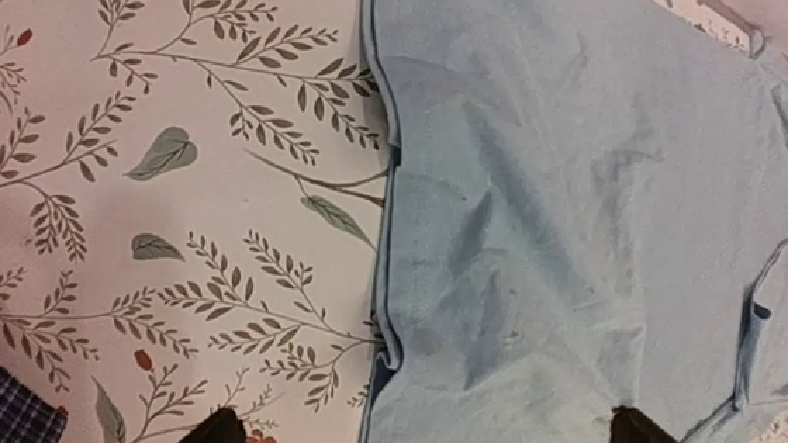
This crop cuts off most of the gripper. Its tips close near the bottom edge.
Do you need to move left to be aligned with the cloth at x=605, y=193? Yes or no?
no
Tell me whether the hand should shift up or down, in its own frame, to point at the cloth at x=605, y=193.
down
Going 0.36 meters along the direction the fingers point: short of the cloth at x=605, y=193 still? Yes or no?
no
